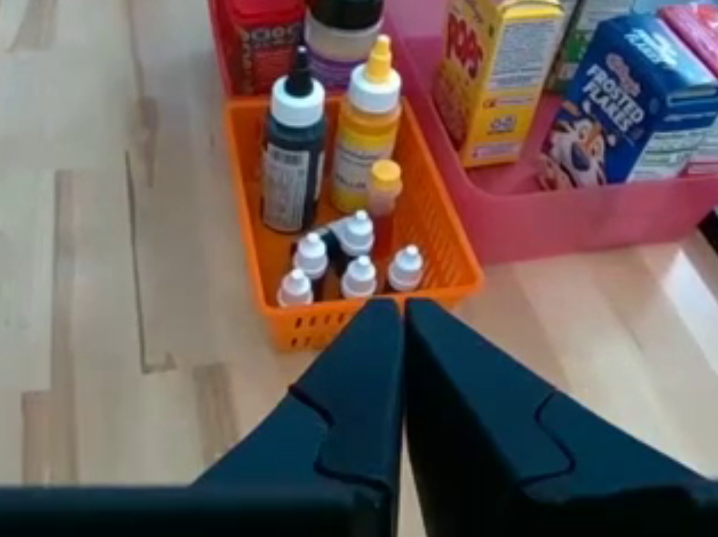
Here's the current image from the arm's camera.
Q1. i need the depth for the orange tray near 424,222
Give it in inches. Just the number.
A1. 16.2

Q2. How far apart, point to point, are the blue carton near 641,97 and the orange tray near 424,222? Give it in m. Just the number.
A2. 0.134

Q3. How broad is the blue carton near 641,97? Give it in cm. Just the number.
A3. 8.2

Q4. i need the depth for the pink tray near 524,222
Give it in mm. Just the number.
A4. 421

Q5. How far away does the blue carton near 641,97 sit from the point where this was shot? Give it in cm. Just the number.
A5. 39.4

